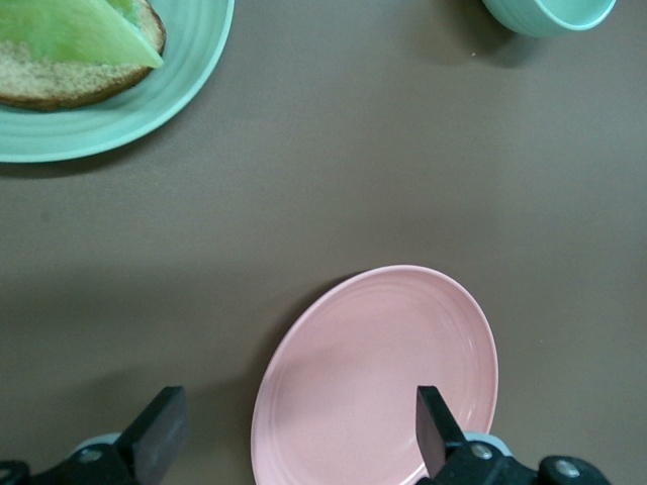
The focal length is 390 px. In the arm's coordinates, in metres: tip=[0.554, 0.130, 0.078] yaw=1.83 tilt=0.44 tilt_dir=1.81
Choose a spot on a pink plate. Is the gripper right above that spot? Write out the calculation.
Pink plate: at (398, 328)
Where the gripper would land: (250, 337)
Error right in the image ≈ 0.110 m
Error up in the image ≈ -0.011 m, ignoring height (the point only appears above the landing spot because of the viewpoint)
Image right, in the arm's axes = (cos(yaw), sin(yaw)) = (cos(1.83), sin(1.83)) = (-0.256, 0.967)
Image up, in the arm's axes = (-sin(yaw), cos(yaw)) = (-0.967, -0.256)
Move = error right * image right + error up * image up = 0.110 * (-0.256, 0.967) + (-0.011) * (-0.967, -0.256) = (-0.018, 0.109) m
New position = tip + move = (0.554, 0.130) + (-0.018, 0.109) = (0.536, 0.239) m
Distance to move = sqrt((-0.018)^2 + 0.109^2) = 0.110 m
Lined up (within 0.02 m)? 0.110 >= 0.02, so no
